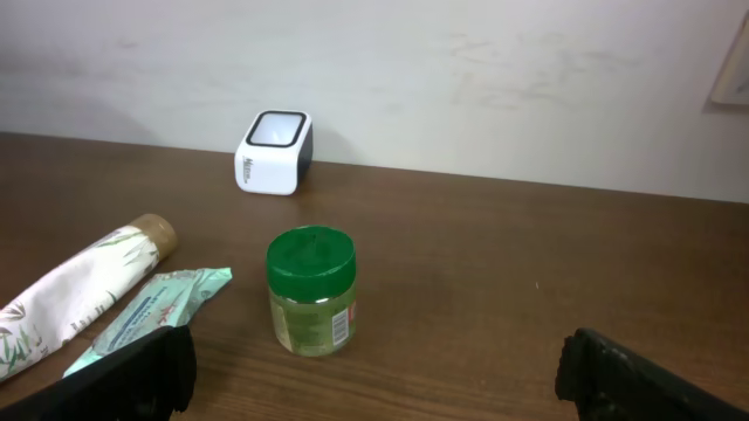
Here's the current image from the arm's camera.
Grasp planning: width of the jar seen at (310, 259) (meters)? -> 0.061 m
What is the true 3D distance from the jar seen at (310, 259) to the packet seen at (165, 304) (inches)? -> 4.8 in
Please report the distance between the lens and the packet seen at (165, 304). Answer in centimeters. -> 29.2 cm
